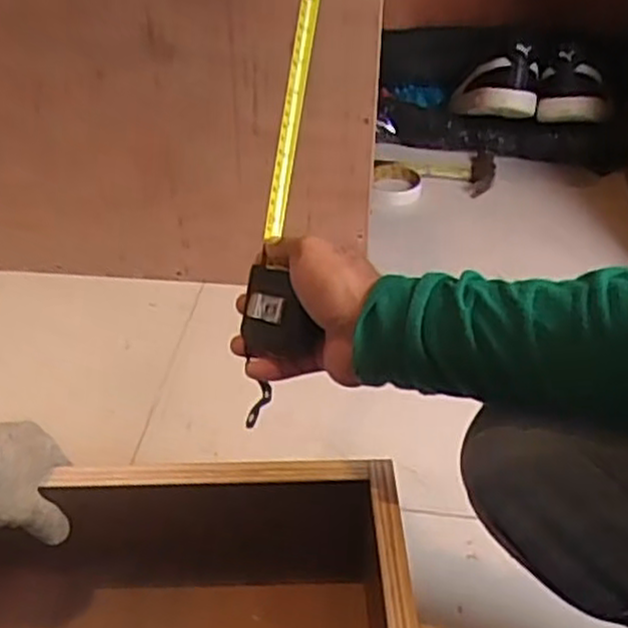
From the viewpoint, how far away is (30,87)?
2.663 ft

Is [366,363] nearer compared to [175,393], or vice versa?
[366,363]

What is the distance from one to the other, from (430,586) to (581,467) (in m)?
0.27

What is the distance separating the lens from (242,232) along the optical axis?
91.4cm

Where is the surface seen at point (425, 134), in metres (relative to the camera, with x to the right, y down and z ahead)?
(0.175, -0.283, 1.196)

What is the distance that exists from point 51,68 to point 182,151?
0.16m

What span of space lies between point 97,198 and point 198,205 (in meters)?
0.12

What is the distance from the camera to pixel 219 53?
761 mm

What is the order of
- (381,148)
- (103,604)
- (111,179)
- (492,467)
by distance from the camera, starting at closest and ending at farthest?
(492,467) < (103,604) < (111,179) < (381,148)

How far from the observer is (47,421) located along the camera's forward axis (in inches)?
30.52

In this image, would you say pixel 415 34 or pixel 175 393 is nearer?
pixel 175 393

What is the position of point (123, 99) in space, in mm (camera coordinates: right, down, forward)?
(-205, -231, 808)

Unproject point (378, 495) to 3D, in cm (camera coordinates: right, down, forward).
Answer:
(4.7, 13.2, 54.3)

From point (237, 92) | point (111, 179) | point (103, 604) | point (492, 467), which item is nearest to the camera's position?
point (492, 467)

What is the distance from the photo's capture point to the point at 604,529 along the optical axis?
1.338 feet

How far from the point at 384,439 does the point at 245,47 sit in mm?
414

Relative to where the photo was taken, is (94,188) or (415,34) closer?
(94,188)

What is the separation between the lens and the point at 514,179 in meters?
1.11

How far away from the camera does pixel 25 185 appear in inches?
35.13

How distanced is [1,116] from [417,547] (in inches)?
25.15

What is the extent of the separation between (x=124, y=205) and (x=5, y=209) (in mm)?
150

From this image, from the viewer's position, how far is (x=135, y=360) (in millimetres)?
858

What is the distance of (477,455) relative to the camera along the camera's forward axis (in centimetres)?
45.5
